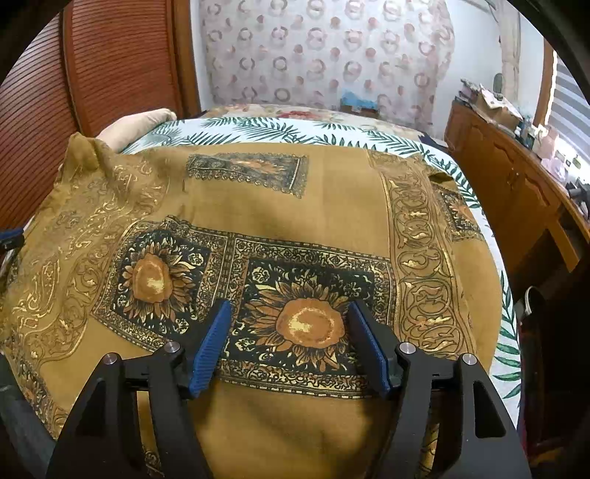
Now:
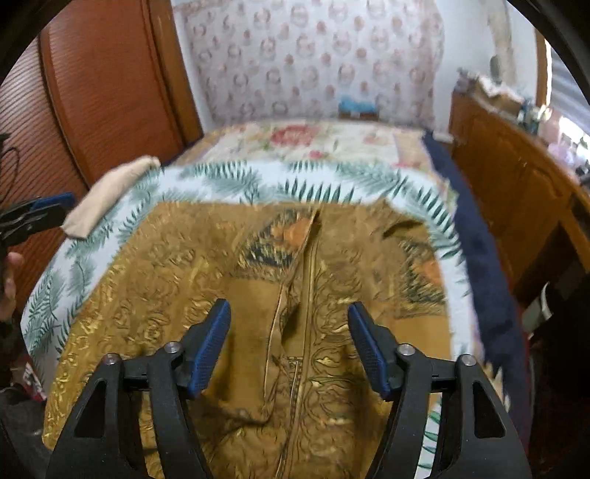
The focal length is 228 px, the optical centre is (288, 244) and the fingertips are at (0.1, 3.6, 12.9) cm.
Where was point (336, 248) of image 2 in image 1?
[399, 175]
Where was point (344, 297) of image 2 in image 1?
[415, 211]
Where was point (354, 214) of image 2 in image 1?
[401, 159]
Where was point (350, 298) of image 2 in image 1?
[420, 212]
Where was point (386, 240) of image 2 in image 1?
[430, 182]
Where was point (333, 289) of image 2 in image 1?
[405, 203]
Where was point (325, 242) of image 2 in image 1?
[386, 171]
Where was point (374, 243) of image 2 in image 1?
[426, 178]
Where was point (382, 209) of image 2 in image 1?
[420, 162]
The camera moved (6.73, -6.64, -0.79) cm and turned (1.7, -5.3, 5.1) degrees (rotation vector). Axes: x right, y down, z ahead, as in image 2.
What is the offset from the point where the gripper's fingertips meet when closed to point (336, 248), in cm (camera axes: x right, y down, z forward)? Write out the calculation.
Match in image 1: (399, 175)
Lens distortion: too large to triangulate
Depth ≈ 17.4 cm
Right of the camera = (x - centre x) × depth / focal length = (336 - 288) × 17.4 / 228 = 3.7 cm
Down from the camera = (y - centre y) × depth / focal length = (248 - 244) × 17.4 / 228 = 0.3 cm
Offset = (right, down, depth) - fingertips = (3.7, 0.3, 17.4) - (0.1, 3.6, 12.9) = (3.6, -3.3, 4.5) cm
Between the fingers? no
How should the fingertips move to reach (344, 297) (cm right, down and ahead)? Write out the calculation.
Match in image 1: (415, 211)
Lens distortion: too large to triangulate
Depth ≈ 15.1 cm
Right of the camera ≈ 3.9 cm
Down from the camera ≈ 3.7 cm
Offset = (right, down, depth) - fingertips = (3.9, 3.7, 15.1) - (0.1, 3.6, 12.9) = (3.8, 0.1, 2.2) cm
Between the fingers? no
